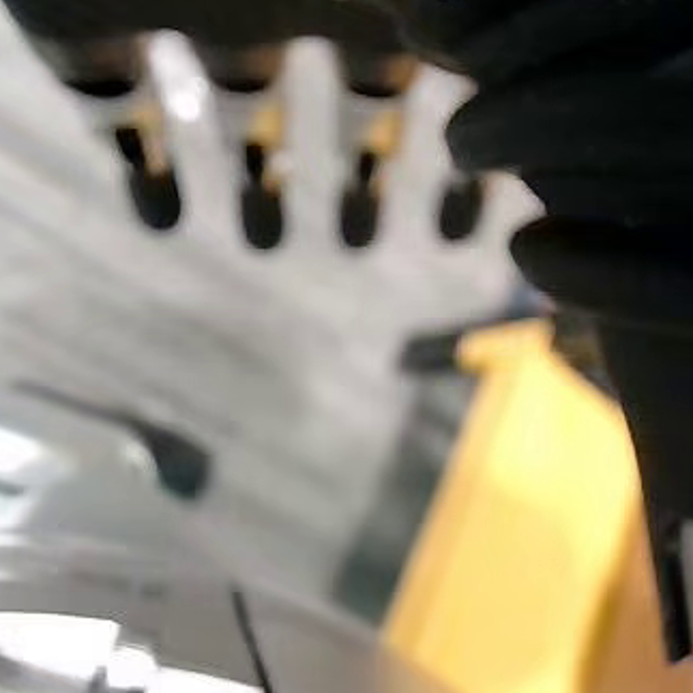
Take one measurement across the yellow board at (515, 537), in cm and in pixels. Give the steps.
True size ≈ 16.6 cm
Edges: (428, 514), (623, 566)
Size in the image = √((623 − 428)² + (566 − 514)²) = 202 px
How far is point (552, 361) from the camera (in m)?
0.506
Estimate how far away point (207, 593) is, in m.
0.137
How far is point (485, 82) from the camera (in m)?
0.062
